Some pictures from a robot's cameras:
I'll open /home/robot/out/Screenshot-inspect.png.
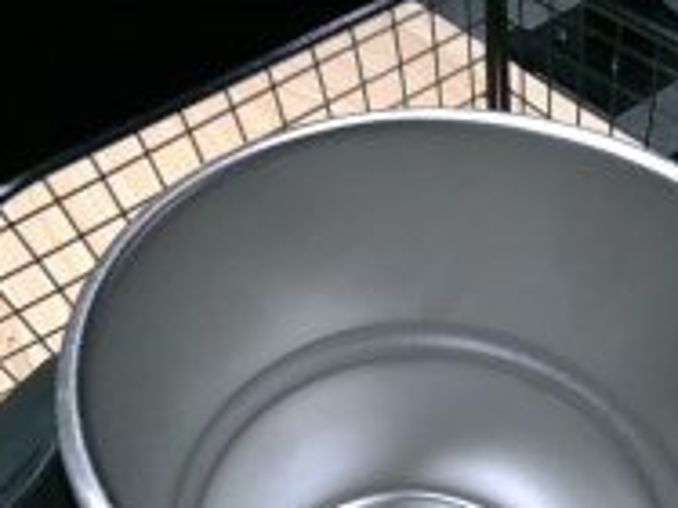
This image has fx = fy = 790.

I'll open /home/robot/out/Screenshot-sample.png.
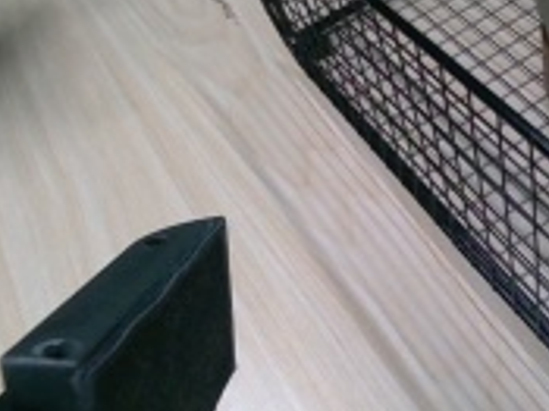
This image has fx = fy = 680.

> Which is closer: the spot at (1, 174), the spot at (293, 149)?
the spot at (293, 149)
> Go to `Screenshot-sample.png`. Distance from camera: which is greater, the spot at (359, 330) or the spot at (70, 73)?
the spot at (70, 73)
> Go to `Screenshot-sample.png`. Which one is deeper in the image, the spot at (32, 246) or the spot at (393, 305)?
the spot at (32, 246)
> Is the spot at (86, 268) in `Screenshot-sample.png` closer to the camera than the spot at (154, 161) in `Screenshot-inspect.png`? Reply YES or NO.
YES
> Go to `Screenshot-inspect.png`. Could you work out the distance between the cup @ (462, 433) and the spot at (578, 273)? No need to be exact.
~4cm
